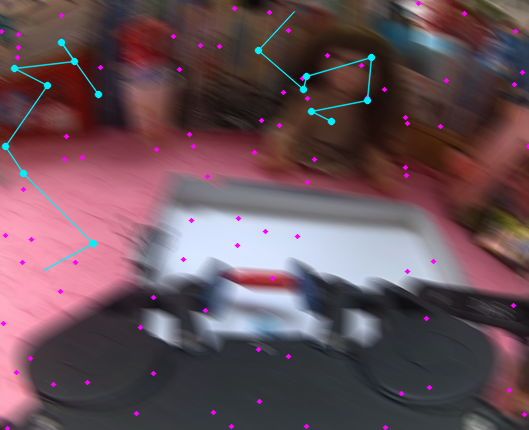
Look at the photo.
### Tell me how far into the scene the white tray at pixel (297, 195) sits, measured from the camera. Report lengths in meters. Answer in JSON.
{"estimate_m": 0.247}

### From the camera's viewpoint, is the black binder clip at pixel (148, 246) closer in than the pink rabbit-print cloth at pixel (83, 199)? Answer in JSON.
{"estimate": true}

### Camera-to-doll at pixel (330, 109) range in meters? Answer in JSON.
{"estimate_m": 0.315}

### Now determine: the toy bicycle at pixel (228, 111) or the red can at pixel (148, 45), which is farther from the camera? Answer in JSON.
{"estimate": "toy bicycle"}

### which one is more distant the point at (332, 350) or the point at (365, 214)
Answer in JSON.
{"estimate": "point at (365, 214)"}

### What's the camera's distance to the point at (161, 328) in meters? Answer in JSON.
{"estimate_m": 0.143}

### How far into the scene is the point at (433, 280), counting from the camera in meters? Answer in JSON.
{"estimate_m": 0.223}

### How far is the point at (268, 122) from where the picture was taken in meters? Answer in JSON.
{"estimate_m": 0.389}

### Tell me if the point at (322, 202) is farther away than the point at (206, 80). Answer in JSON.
{"estimate": false}

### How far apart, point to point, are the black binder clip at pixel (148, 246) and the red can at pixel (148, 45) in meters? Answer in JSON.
{"estimate_m": 0.244}

